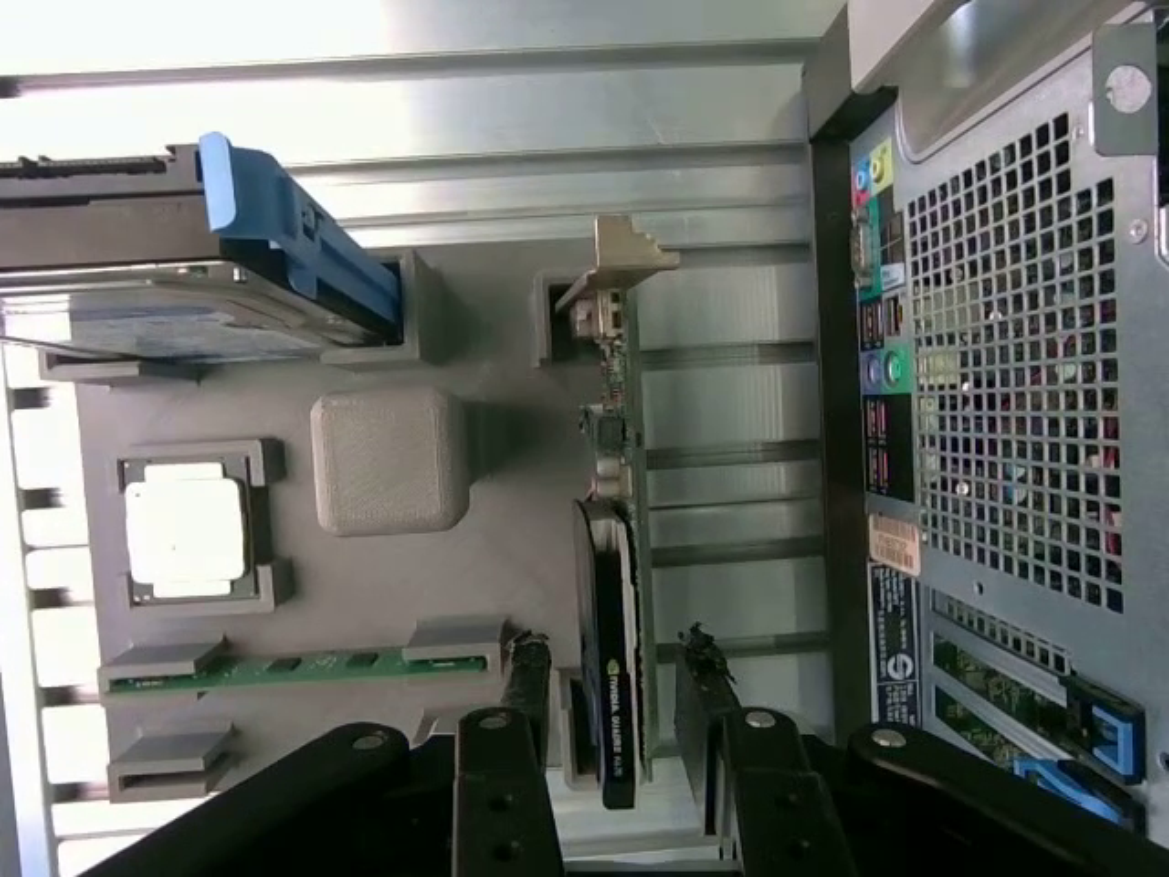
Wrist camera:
compared to the barcode sticker at column 895, row 539, is the grey block at column 391, row 464 farther from or closer to the camera? closer
In relation to the grey block at column 391, row 464, is the barcode sticker at column 895, row 539 right or left in the image? right
Does the grey block at column 391, row 464 span more than 50 mm in width? no
